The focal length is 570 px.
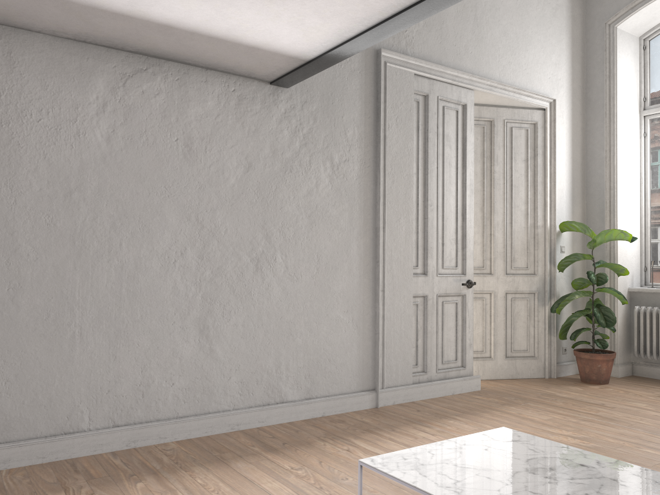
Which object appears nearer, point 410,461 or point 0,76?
point 410,461

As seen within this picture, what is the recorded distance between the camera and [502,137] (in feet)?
19.4

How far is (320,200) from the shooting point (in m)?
4.38

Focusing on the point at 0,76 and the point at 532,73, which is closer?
the point at 0,76

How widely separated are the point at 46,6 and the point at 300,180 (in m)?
1.96

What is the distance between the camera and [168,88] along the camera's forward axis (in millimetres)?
3722

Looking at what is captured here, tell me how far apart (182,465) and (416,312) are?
2442mm

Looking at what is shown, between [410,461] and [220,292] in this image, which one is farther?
[220,292]

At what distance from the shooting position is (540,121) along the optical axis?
599cm

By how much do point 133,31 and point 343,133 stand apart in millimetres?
1777

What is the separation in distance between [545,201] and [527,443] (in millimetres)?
4064

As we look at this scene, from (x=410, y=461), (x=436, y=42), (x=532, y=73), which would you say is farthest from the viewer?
(x=532, y=73)

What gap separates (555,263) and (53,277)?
477cm

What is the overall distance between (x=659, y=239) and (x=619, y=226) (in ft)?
1.74

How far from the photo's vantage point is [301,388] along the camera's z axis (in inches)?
167

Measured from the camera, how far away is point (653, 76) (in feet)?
20.7

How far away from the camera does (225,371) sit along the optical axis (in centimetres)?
391

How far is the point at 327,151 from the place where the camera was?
14.5 ft

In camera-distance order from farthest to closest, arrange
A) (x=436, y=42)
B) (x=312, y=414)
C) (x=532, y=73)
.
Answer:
(x=532, y=73)
(x=436, y=42)
(x=312, y=414)

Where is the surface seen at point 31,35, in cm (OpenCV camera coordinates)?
(-171, -124, 327)

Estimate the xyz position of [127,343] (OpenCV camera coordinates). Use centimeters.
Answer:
(-126, 56, 355)

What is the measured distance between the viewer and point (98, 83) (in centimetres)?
348

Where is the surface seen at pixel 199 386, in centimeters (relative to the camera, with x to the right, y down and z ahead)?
(-87, 89, 381)
